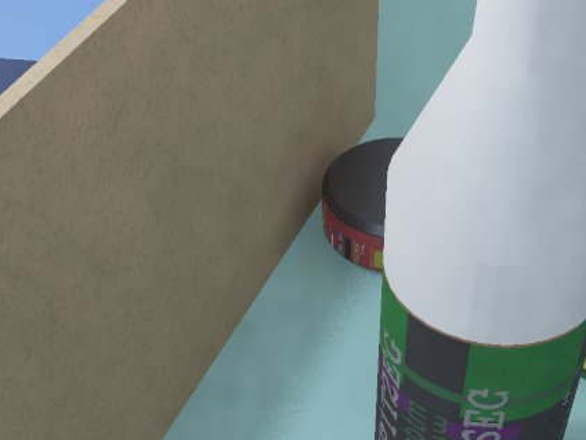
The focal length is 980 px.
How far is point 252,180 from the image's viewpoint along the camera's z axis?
48.7cm

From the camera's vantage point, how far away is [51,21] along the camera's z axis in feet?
1.691

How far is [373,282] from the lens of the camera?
1.778ft

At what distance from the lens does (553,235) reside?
28.7cm

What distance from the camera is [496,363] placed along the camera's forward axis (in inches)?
12.58

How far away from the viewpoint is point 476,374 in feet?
1.066

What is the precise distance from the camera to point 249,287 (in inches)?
20.58
